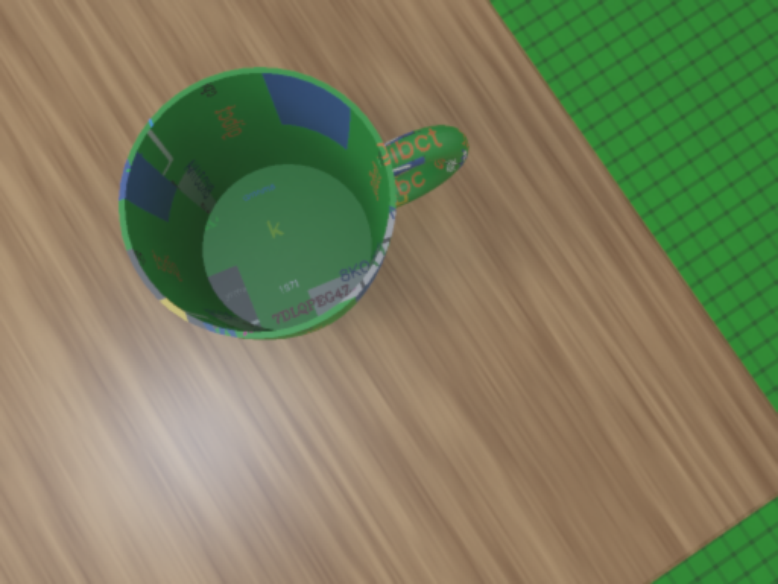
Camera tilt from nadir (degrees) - 8°
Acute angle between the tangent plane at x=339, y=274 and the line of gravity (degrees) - 90°
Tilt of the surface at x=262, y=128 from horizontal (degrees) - 84°
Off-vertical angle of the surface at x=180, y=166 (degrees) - 6°
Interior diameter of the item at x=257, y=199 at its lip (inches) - 2.9 in
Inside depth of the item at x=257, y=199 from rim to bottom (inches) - 2.7 in
